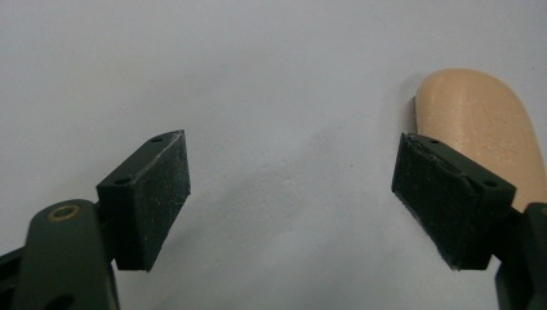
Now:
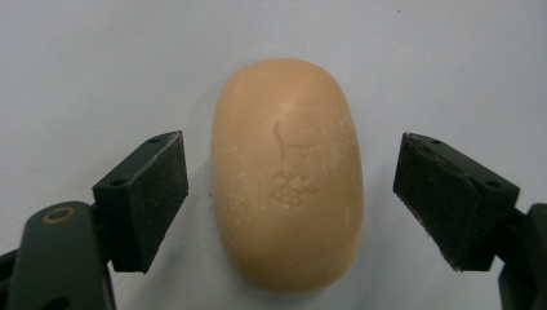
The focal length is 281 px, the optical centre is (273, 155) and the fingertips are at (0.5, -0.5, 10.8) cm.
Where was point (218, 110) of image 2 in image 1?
[420, 101]
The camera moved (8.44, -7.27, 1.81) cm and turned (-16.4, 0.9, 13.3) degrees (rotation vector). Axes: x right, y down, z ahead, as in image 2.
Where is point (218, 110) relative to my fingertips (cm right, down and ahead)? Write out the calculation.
In image 1: (420, 101)
Lens distortion: small
Without the rotation = (420, 101) rotated by (16.4, -0.9, -13.3) degrees = (404, -26)
Disparity in x = 404 − 218 = 186 px
Pixels from centre = 404 − 273 = 131 px
Depth = (focal length × move right − pixels from centre × move ahead) ÷ disparity = (281 × 8.44 − 131 × 1.81) ÷ 186 = (2371.64 − 237.11) ÷ 186 = 2134.53 ÷ 186 = 11.5 cm
Right of the camera = (x − centre x) × depth ÷ focal length = (218 − 273) × 11.5 ÷ 281 = -2.3 cm
Down from the camera = (y − centre y) × depth ÷ focal length = (110 − 155) × 11.5 ÷ 281 = -1.8 cm
From the fingertips = (right, down, depth) − fingertips = (-2.3, -1.8, 11.5) − (0.5, -0.5, 10.8) = (-2.8, -1.3, 0.7) cm
Would closing now pinch that exact spot? maybe
